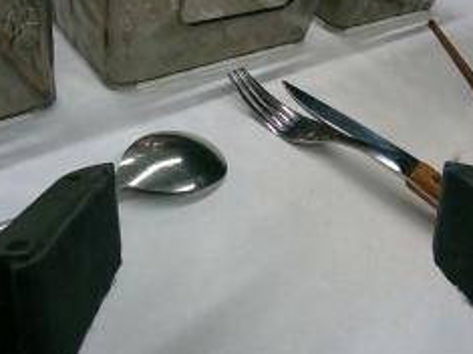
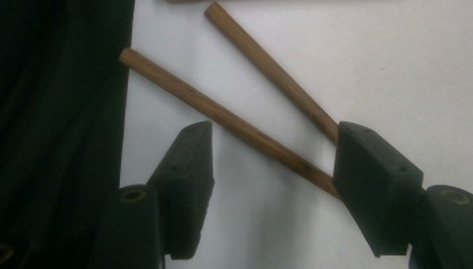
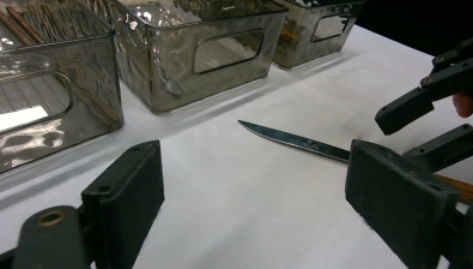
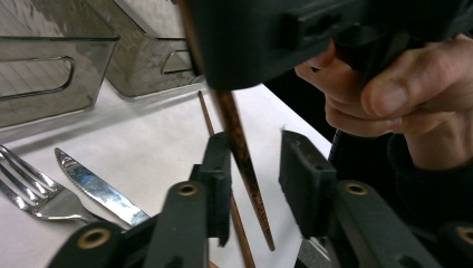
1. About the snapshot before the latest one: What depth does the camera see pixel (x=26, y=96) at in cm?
17.3 centimetres.
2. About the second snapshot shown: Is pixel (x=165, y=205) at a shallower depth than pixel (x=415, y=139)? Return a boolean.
True
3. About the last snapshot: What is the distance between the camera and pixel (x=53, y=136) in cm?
18.7 centimetres.
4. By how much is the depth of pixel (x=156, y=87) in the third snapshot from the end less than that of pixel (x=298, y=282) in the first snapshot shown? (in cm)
5.1 centimetres.
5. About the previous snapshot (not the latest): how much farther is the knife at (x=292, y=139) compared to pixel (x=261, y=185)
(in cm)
4.2 centimetres.
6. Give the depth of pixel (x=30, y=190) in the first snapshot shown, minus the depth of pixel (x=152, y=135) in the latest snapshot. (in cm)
-7.4 centimetres.
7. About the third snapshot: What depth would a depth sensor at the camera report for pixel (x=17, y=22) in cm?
29.4 centimetres.
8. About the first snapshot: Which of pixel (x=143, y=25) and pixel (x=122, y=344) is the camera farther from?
Pixel (x=143, y=25).
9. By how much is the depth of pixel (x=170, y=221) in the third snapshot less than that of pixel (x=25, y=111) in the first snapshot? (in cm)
3.8 centimetres.
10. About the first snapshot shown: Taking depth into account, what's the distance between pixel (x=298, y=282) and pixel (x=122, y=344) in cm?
6.8 centimetres.
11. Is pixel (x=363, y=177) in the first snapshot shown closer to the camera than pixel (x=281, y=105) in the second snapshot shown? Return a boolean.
False
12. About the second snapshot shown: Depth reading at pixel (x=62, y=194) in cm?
18.4 centimetres.
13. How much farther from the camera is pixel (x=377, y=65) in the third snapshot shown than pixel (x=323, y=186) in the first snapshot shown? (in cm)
18.9 centimetres.
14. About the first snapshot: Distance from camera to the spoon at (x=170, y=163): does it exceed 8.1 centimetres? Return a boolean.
True
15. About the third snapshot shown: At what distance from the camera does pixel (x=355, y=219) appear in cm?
17.9 centimetres.
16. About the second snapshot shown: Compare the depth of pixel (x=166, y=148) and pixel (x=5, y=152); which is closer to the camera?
Pixel (x=166, y=148).
